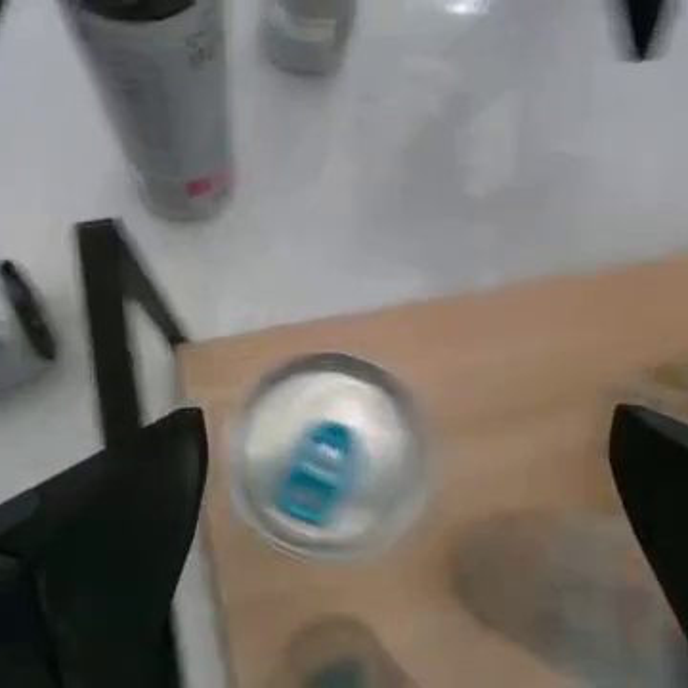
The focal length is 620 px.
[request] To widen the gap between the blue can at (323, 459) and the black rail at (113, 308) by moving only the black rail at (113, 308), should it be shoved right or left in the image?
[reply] left
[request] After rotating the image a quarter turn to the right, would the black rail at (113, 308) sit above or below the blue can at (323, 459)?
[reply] above
